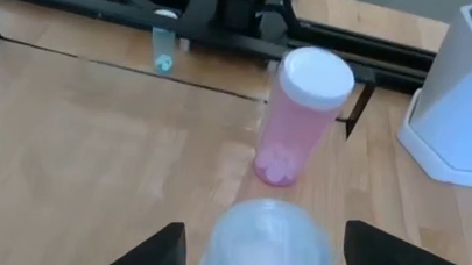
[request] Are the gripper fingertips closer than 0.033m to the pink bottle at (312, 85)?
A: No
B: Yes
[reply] A
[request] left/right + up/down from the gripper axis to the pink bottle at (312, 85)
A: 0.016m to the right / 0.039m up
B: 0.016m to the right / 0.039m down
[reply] A
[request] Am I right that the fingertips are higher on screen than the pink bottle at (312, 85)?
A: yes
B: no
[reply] B
